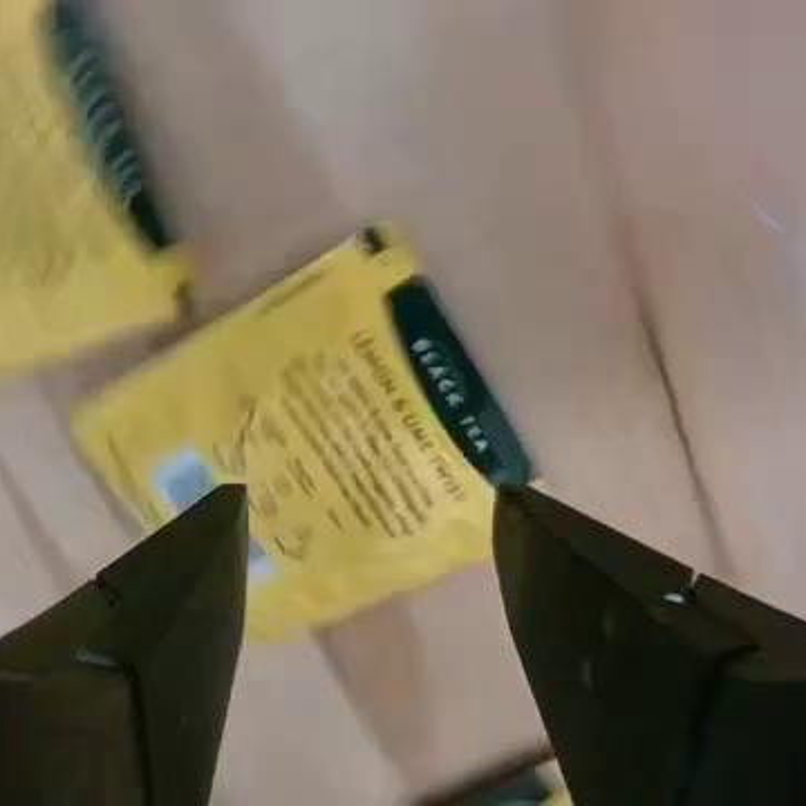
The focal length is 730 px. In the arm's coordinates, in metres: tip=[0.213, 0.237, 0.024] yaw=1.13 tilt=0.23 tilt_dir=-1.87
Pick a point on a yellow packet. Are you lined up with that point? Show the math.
Yellow packet: at (316, 401)
Where the gripper would land: (405, 450)
Error right in the picture: about -0.017 m
Error up in the picture: about 0.008 m
Picture right, in the arm's axes = (cos(yaw), sin(yaw)) = (cos(1.13), sin(1.13)) = (0.427, 0.904)
Picture up, in the arm's axes = (-sin(yaw), cos(yaw)) = (-0.904, 0.427)
Move = error right * picture right + error up * picture up = -0.017 * (0.427, 0.904) + 0.008 * (-0.904, 0.427) = (-0.014, -0.012) m
New position = tip + move = (0.213, 0.237) + (-0.014, -0.012) = (0.199, 0.225) m
Length of the move = sqrt((-0.014)^2 + (-0.012)^2) = 0.018 m
Lined up (within 0.02 m)? 0.018 < 0.02, so yes
